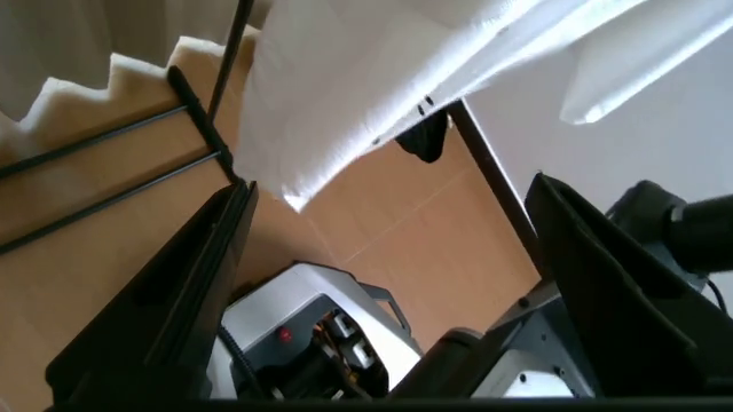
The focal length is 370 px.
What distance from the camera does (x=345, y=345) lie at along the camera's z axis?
3.469ft

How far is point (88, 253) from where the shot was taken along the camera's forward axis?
92.5 centimetres

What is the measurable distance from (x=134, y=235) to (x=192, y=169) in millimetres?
240

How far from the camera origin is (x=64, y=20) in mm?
747

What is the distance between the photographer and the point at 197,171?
1.103m

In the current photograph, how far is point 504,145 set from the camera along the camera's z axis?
1517 mm

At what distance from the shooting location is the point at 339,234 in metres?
1.287

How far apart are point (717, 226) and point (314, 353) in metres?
0.844

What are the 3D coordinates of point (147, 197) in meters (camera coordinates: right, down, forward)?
(-0.592, -0.022, 1.021)

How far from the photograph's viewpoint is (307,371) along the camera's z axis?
36.72 inches

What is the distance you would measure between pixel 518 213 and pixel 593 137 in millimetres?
463

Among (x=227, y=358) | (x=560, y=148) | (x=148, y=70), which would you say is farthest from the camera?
(x=560, y=148)

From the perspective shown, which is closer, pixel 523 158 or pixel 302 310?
pixel 302 310

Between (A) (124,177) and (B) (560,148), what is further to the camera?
(B) (560,148)

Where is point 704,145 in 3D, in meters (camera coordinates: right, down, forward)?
(0.972, -0.169, 1.054)

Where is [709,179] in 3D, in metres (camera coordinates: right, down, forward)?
(1.019, -0.078, 1.091)

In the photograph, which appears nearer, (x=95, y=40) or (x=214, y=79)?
(x=95, y=40)

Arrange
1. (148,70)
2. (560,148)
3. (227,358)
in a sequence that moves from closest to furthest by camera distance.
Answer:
(227,358)
(148,70)
(560,148)

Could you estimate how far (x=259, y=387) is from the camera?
0.856 m

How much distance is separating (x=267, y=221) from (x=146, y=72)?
22.24 inches

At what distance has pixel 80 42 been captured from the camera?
0.824 meters

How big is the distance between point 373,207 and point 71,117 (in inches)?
36.77

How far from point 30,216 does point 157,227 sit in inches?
10.74
